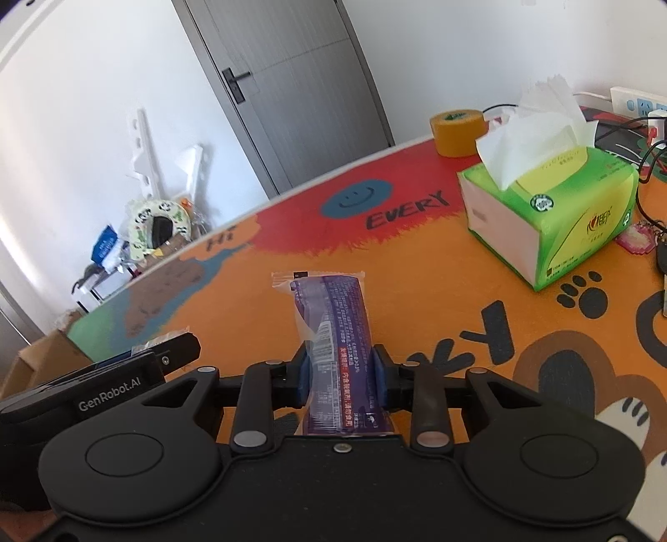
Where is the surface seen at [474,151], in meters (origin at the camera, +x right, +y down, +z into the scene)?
(0.181, -0.169, 0.374)

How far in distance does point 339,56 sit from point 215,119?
0.805 meters

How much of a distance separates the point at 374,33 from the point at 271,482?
1.707 metres

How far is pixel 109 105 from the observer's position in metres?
1.258

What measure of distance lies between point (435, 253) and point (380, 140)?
180.3 cm

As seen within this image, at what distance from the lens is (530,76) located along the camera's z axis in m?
0.553

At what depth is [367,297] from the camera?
24.9 centimetres

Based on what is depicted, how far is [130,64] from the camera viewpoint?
116.8 centimetres

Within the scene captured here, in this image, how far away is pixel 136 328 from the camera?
358 mm

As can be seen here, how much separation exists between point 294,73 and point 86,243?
1808mm

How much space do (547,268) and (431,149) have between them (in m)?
0.326

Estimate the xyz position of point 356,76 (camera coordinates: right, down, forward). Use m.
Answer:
(0.086, -1.179, 1.580)

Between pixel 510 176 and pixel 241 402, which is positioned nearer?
pixel 241 402

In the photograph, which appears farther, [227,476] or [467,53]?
[467,53]

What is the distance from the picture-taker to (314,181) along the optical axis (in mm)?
495

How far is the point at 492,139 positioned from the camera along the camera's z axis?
187 millimetres

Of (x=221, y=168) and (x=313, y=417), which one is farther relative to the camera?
(x=221, y=168)

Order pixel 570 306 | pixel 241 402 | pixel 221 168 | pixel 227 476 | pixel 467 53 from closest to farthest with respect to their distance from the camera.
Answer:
pixel 227 476, pixel 241 402, pixel 570 306, pixel 467 53, pixel 221 168

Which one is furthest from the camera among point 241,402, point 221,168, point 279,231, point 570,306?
point 221,168

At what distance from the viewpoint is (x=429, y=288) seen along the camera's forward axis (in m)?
0.231

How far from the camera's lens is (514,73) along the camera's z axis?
0.602m

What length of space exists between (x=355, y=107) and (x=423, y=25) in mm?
894

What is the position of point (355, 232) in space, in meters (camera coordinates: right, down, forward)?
(0.015, -0.046, 0.329)
